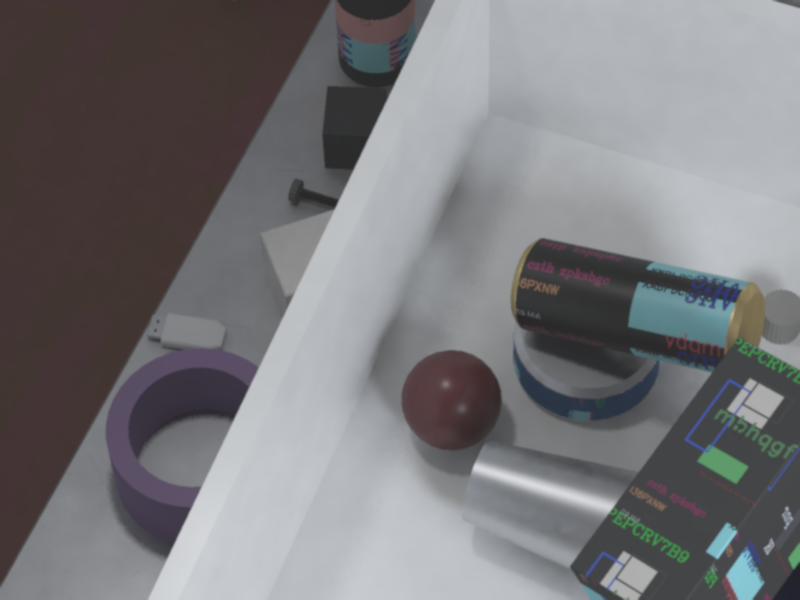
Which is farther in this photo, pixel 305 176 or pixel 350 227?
pixel 305 176

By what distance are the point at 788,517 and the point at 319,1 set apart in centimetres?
122.5

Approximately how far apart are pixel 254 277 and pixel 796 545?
39.6 cm

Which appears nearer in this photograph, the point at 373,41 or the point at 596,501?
the point at 596,501

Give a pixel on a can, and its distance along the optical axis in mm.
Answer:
(634,304), 1508 mm

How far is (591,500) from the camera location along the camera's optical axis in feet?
4.872

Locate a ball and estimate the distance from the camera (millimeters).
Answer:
(451,400), 1531 millimeters

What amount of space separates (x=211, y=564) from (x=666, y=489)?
0.756 feet

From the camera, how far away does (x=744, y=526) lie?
134.6cm

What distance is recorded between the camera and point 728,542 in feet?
4.396

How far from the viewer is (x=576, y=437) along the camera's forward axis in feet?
5.175

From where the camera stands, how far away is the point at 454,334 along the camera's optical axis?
161.5cm

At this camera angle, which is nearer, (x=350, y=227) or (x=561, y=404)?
(x=350, y=227)

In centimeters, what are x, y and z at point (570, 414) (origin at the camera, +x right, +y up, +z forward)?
(9.7, -6.5, 157.4)

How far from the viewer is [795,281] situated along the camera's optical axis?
163.0 cm

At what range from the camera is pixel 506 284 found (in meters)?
1.633

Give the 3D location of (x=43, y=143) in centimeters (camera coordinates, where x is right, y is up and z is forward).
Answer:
(-31.5, 13.8, 244.1)

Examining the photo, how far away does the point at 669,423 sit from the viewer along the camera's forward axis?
62.24 inches
